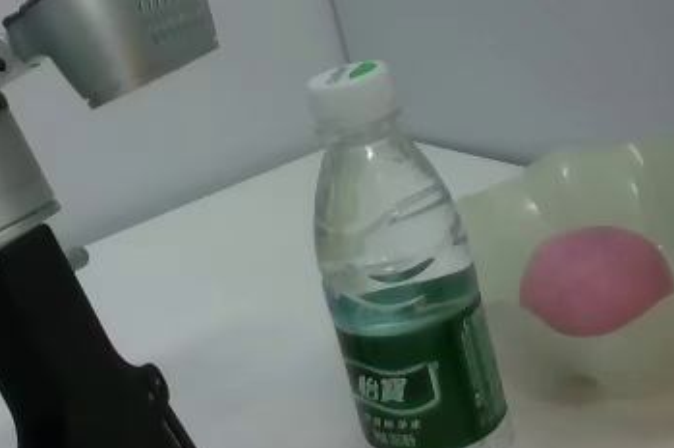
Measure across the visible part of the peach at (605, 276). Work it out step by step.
True size ≈ 6.4 cm
Edge pixels: (522, 304), (663, 257)
Apparent size = √((663 − 522)² + (304 − 257)²) = 149 px
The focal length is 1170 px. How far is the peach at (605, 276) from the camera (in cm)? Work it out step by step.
Depth = focal length × true size / apparent size = 1170 × 6.4 / 149 = 50.3 cm
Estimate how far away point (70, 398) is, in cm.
41.4
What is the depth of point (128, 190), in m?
0.944
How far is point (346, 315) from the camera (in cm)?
45.1
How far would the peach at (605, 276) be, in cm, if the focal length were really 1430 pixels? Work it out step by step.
Depth = focal length × true size / apparent size = 1430 × 6.4 / 149 = 61.4 cm
